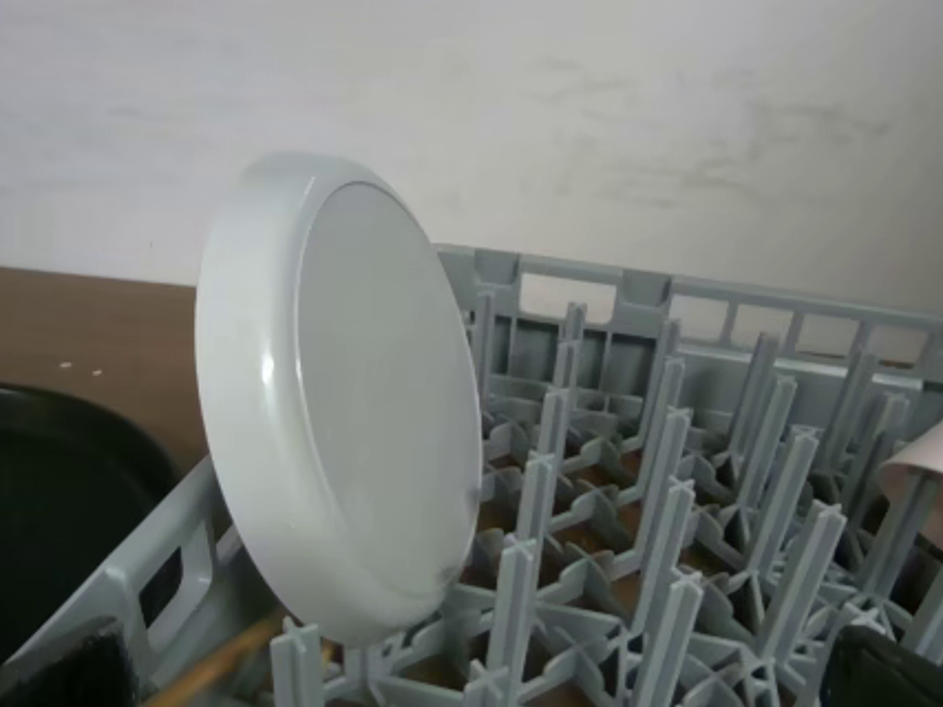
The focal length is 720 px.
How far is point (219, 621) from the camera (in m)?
0.24
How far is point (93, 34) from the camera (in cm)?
55.1
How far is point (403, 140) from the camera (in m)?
0.56
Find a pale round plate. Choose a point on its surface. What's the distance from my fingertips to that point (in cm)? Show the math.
Where the fingertips would meet: at (468, 658), depth ≈ 9.5 cm
Pale round plate: at (336, 385), depth ≈ 21.7 cm
Forward = object depth - fingertip depth = 21.7 - 9.5 = 12.2 cm
Right of the fingertips ≈ -4.0 cm
Down from the fingertips ≈ -3.8 cm
Distance = √(forward² + right² + down²) = √(12.2² + (-4.0)² + (-3.8)²) = 13.4 cm
